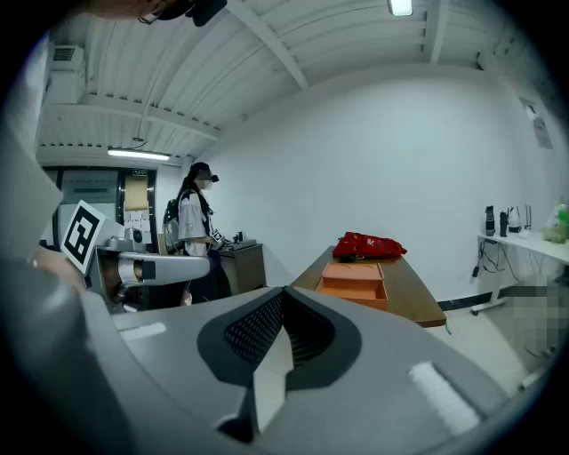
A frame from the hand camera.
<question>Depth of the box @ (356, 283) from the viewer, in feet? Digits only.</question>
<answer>1.5</answer>
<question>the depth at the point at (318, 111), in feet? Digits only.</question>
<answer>4.0</answer>
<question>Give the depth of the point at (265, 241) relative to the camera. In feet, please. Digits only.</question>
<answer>5.7</answer>
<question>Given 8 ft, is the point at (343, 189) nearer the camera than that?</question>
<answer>Yes.</answer>
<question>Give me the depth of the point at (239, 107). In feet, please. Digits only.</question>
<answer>5.4</answer>
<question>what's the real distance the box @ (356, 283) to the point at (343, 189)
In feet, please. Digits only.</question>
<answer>3.2</answer>
